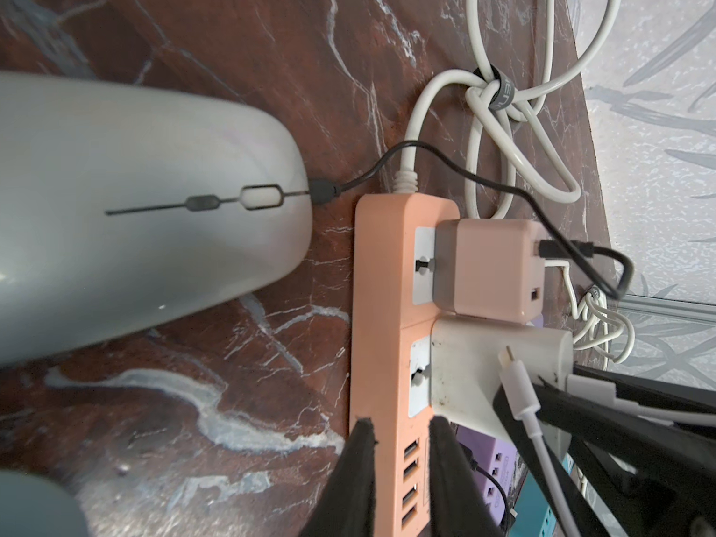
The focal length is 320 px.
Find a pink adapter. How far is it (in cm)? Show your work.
Position in the image: (486, 268)
Endpoints: (434, 269), (544, 272)
Apparent span = sqrt((544 - 434)^2 + (272 - 269)^2) = 110 px
True span: about 4.8 cm
Depth = focal length * true span / apparent span = 320 * 4.8 / 110 = 14.0 cm
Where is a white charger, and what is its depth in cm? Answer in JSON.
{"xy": [480, 364], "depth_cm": 14.1}
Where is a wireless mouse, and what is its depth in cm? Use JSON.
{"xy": [126, 209], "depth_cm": 7.4}
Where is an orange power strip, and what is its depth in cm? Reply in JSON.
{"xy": [379, 286], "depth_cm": 14.3}
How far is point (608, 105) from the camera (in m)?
0.481
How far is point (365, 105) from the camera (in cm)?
15.6
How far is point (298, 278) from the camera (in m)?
0.135
